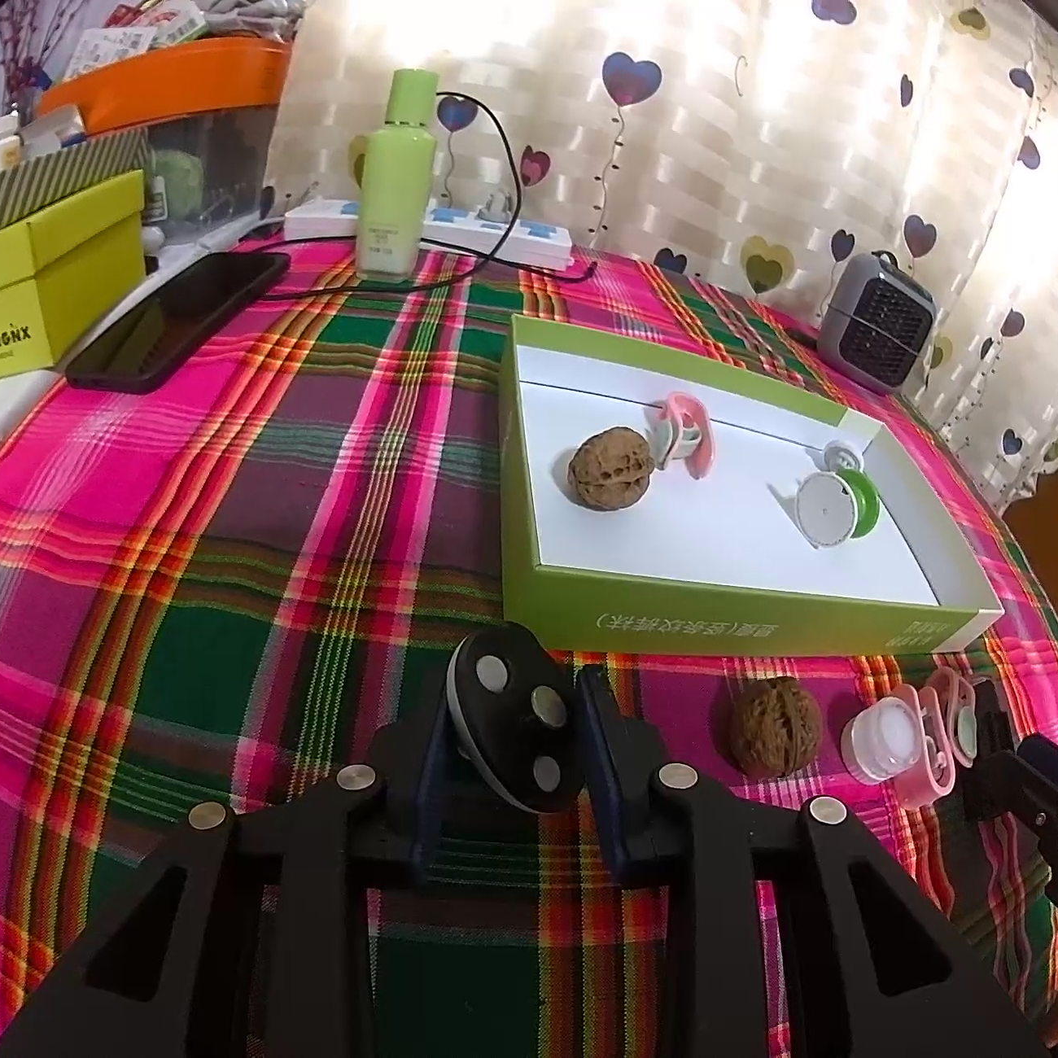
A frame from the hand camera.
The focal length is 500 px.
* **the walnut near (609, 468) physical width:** 0.03 metres
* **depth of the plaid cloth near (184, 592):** 0.13 metres
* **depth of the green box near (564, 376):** 0.23 metres
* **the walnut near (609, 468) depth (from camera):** 0.16 metres
